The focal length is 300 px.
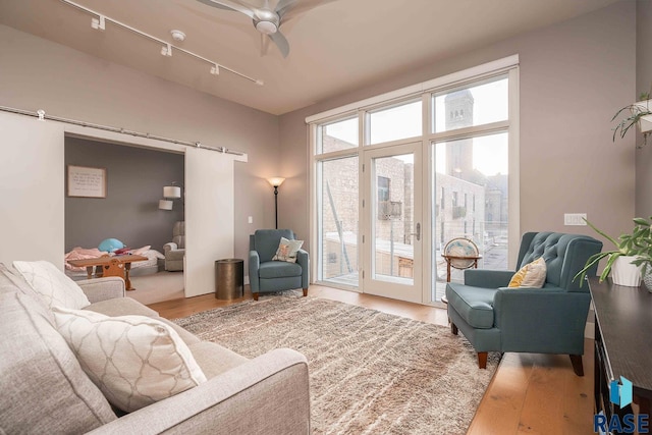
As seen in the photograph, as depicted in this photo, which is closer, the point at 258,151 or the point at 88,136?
the point at 88,136

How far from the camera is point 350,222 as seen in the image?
15.4ft

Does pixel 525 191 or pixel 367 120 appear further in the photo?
pixel 367 120

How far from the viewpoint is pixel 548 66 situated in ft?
9.87

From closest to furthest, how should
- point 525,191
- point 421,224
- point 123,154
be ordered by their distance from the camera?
point 525,191 < point 421,224 < point 123,154

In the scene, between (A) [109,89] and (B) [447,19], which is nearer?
(B) [447,19]

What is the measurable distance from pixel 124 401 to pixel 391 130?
409cm

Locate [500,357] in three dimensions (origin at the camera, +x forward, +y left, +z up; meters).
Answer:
(2.40, -1.39, -1.11)

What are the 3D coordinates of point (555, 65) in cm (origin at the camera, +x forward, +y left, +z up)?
(298, -227, 150)

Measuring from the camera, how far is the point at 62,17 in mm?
2824

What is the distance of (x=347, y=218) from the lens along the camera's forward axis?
475 centimetres

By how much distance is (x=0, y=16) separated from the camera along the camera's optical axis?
9.25 feet

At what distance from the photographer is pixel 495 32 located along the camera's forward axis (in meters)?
3.12

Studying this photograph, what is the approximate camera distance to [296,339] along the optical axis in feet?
8.96

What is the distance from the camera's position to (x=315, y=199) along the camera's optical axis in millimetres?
4992

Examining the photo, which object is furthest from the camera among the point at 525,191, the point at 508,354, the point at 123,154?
the point at 123,154

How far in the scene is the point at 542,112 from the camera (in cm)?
304

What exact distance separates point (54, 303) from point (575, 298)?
3272 mm

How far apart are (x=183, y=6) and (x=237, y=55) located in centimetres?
86

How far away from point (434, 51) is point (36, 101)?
4333 millimetres

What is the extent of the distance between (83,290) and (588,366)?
379cm

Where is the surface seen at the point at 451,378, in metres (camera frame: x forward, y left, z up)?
(2.08, -0.87, -1.11)

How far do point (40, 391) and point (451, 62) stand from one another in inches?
168
